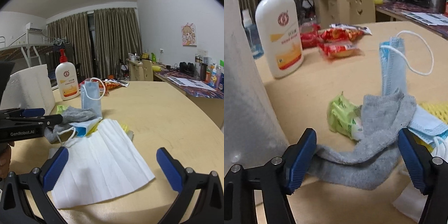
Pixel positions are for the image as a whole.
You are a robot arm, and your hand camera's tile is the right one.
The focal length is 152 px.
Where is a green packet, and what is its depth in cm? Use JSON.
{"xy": [342, 116], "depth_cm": 14.4}
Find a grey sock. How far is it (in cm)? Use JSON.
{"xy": [370, 141], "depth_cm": 11.8}
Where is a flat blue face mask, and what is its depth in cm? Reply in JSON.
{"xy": [429, 126], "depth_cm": 13.5}
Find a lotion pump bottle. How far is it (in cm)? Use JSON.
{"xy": [280, 37], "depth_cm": 21.0}
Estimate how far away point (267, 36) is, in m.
0.195
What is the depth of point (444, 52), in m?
0.349
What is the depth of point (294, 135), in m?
0.165
